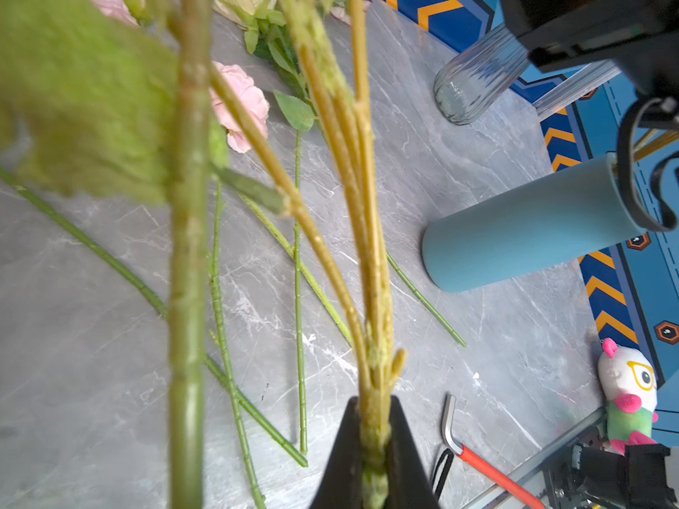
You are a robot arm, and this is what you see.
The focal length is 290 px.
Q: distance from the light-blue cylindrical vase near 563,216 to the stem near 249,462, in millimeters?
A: 324
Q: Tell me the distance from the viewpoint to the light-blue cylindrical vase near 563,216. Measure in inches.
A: 10.0
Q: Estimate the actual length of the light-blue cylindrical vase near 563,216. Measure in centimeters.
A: 20.6
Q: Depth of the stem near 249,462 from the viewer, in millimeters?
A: 220
